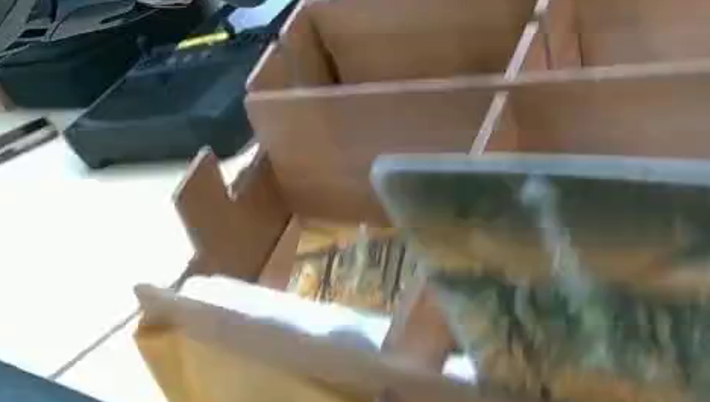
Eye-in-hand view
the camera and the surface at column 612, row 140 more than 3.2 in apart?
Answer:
yes
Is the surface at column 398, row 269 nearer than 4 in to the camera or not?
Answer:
no
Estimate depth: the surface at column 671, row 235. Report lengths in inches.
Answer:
approximately 3.1 in
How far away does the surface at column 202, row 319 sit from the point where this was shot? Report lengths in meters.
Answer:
approximately 0.185 m
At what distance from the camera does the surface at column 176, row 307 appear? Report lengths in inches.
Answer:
approximately 7.5 in
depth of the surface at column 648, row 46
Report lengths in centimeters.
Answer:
approximately 19.5 cm
